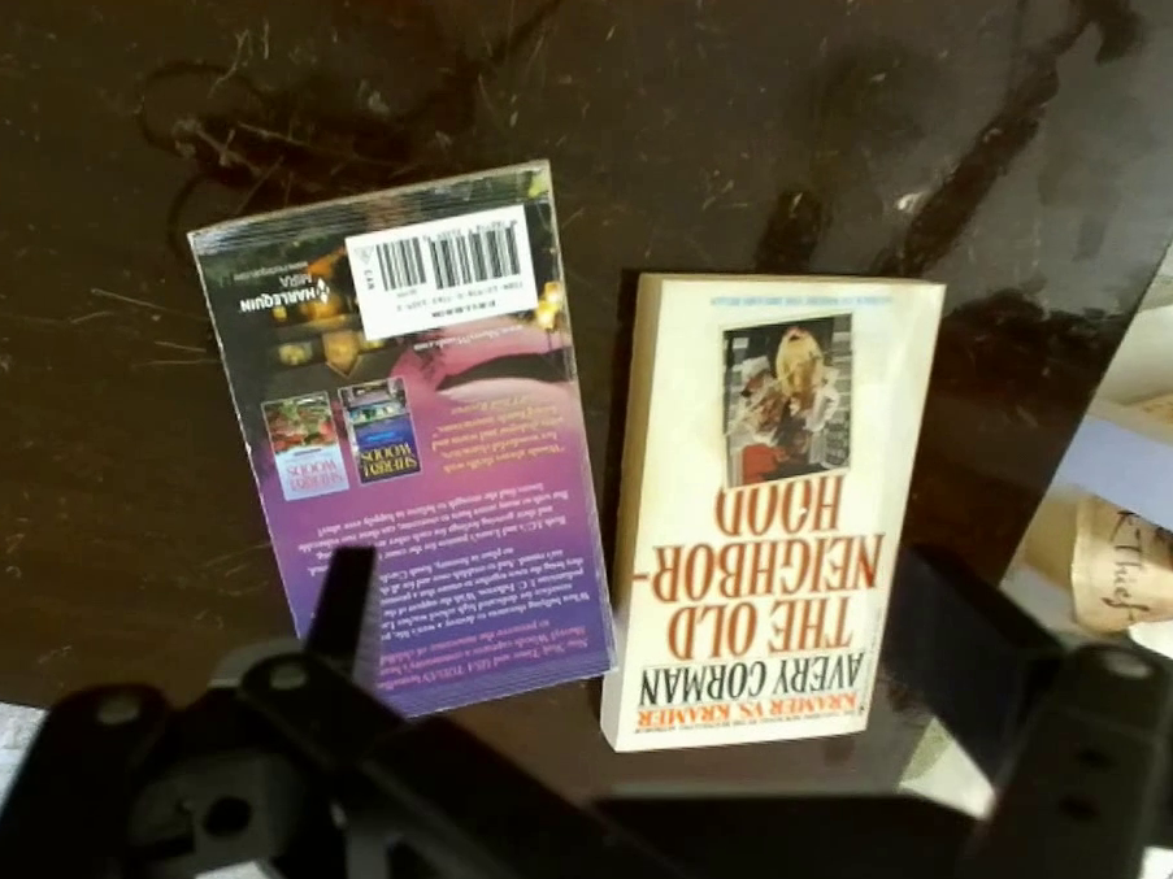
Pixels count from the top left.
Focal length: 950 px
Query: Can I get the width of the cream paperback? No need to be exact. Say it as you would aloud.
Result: One hundred seven millimetres
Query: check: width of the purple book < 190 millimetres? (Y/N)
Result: Y
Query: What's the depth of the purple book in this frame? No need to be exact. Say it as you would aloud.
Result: Three hundred five millimetres
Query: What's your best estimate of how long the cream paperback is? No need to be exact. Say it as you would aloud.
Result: One hundred seventy-seven millimetres
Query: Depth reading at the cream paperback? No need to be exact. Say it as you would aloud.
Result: Three hundred forty-one millimetres
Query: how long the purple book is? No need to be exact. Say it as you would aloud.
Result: One hundred seventy-five millimetres
